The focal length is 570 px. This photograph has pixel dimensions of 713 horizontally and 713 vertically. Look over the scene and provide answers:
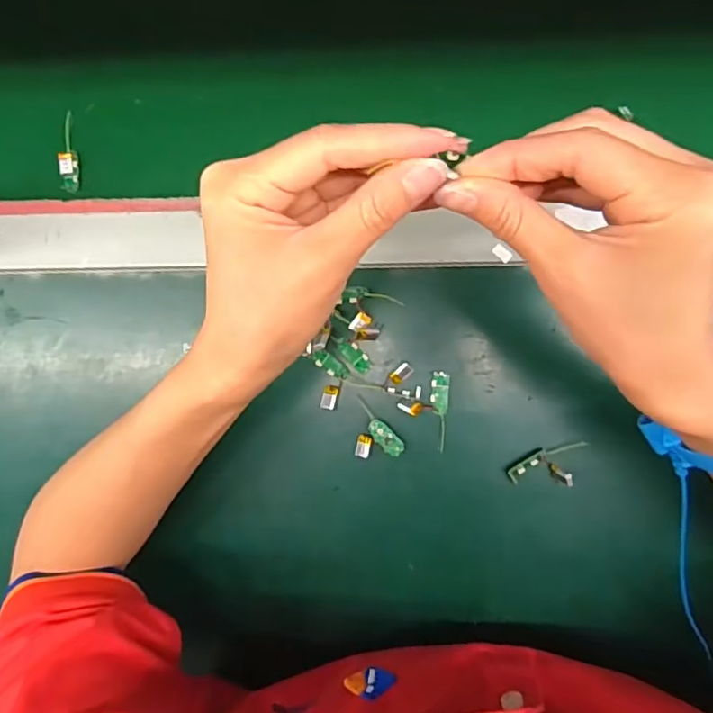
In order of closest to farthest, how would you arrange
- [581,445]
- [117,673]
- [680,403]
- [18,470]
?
[680,403]
[117,673]
[581,445]
[18,470]

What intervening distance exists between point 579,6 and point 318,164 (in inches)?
29.09

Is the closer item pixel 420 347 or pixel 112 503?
pixel 112 503

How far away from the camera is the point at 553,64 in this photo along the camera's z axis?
706 millimetres

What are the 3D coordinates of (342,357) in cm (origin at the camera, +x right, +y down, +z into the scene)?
(-0.9, 0.1, 38.6)

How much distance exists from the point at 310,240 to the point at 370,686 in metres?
0.240

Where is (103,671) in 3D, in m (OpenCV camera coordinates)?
(-0.123, 0.153, 0.278)

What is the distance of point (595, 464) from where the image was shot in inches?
14.42

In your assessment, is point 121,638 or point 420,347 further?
point 420,347

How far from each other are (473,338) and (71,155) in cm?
31.1

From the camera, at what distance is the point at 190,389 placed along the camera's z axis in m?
0.247

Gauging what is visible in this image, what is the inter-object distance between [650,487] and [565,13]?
67.0 centimetres

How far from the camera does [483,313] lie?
1.244 feet

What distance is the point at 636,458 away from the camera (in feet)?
1.165

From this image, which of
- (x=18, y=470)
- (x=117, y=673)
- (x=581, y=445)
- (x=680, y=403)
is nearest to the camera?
(x=680, y=403)

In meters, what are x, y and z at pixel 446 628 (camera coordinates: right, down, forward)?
(0.062, 0.189, 0.398)

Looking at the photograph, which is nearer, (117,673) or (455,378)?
(117,673)

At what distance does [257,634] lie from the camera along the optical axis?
1.331 feet

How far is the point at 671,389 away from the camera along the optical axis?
0.700ft

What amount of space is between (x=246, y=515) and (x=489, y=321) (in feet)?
0.699

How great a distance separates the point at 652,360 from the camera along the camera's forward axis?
0.208 m

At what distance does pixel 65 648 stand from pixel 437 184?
272 mm

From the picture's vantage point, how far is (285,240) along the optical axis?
0.210 meters
